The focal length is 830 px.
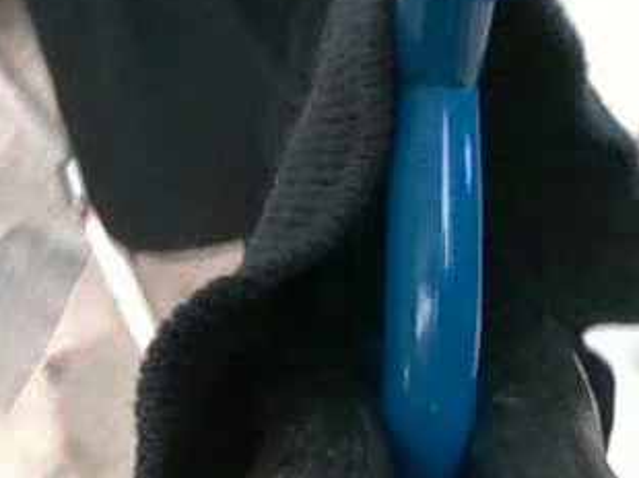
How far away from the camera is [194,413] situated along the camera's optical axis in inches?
2.99

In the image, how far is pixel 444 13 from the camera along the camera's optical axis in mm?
72

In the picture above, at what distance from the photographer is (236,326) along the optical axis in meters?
0.076

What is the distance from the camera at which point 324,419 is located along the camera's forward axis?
7.1cm

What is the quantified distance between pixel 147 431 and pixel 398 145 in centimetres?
3.5

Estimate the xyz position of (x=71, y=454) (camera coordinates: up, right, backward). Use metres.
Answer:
(-0.222, -0.256, -0.830)

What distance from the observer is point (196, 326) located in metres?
0.074

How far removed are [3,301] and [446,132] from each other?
0.988 m

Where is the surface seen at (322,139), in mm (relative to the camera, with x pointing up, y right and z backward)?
(10, 0, -82)

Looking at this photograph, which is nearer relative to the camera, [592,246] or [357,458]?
[357,458]

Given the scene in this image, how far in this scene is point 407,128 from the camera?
0.254ft

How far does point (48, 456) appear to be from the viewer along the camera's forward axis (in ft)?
2.736

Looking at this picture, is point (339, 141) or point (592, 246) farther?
point (592, 246)

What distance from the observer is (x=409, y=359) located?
0.073 m

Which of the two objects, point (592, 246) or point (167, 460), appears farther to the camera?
point (592, 246)

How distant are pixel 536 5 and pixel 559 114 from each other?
0.042 ft

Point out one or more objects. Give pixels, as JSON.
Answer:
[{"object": "blue hanger", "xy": [431, 250]}]
